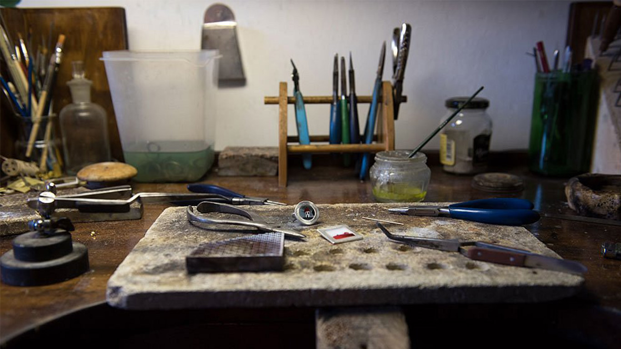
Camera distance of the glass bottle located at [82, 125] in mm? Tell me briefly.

About 865 mm.

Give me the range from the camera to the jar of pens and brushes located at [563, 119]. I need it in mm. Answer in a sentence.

It's roughly 858 mm from the lens.

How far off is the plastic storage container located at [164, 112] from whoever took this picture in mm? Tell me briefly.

Roughly 830 mm.

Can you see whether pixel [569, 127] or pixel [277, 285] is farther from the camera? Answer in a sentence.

Pixel [569, 127], it's more distant.

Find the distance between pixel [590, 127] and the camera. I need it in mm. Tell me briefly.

875 mm, roughly.

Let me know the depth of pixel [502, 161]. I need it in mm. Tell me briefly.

About 939 mm.

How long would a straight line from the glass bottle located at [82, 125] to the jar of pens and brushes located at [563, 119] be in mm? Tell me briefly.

roughly 547 mm

